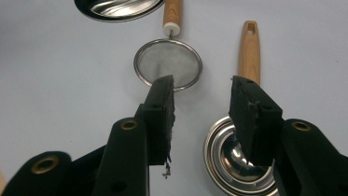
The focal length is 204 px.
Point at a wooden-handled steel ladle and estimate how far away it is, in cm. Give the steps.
Pixel: (249, 51)
Endpoints: (239, 51), (260, 52)
Size in pixels = sqrt((260 - 239)^2 + (52 - 51)^2) = 21 px
Actual size ≈ 2.3 cm
Distance from the camera = focal length * actual size / size in pixels = 204 * 2.3 / 21 = 22.3 cm
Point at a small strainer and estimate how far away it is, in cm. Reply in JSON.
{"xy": [168, 63], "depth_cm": 23.8}
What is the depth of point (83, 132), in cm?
20.1
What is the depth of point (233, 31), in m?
0.26
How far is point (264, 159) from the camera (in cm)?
7.8
